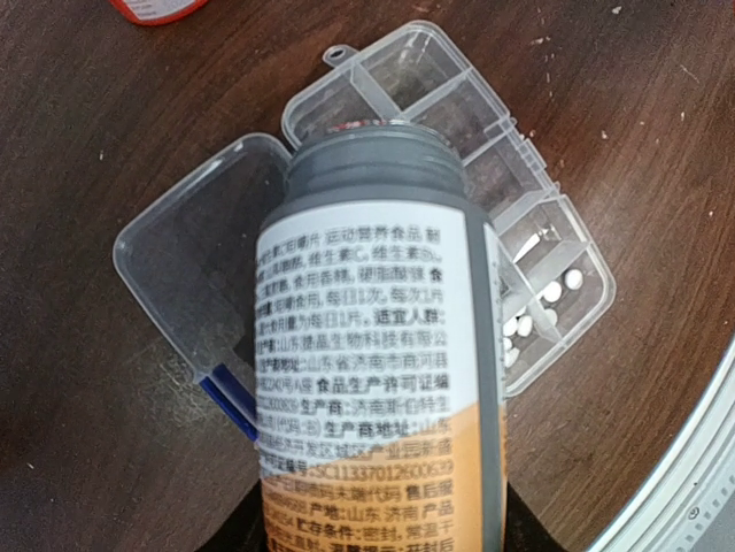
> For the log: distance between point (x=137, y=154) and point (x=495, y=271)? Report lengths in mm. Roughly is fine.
134
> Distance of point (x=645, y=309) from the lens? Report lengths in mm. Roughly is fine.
154
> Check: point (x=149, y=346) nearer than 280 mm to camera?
yes
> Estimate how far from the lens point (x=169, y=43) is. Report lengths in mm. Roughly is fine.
117
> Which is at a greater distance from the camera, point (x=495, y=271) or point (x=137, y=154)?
point (x=137, y=154)
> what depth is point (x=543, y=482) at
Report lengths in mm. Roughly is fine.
159
